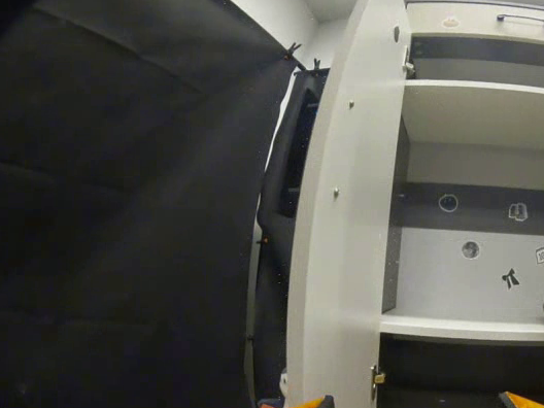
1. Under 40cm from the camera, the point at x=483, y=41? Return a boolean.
False
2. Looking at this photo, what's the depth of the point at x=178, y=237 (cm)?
About 95.4cm.
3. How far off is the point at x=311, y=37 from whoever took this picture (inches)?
About 97.2in.
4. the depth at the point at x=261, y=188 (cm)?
About 125.3cm.
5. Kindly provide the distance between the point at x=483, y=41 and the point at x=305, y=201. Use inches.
About 23.1in.
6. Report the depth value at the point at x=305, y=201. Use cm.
About 24.0cm.
